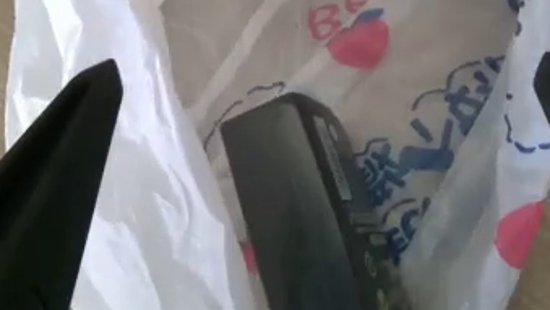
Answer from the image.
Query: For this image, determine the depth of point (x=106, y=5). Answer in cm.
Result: 15.1 cm from the camera.
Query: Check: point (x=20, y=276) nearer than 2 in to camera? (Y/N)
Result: N
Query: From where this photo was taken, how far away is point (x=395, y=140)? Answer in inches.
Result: Looks like 8.8 in.
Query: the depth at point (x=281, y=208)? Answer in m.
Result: The camera is 0.188 m from point (x=281, y=208).
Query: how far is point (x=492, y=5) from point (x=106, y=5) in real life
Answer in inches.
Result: I get 5.9 in.
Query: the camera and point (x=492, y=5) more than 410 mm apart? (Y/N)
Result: N
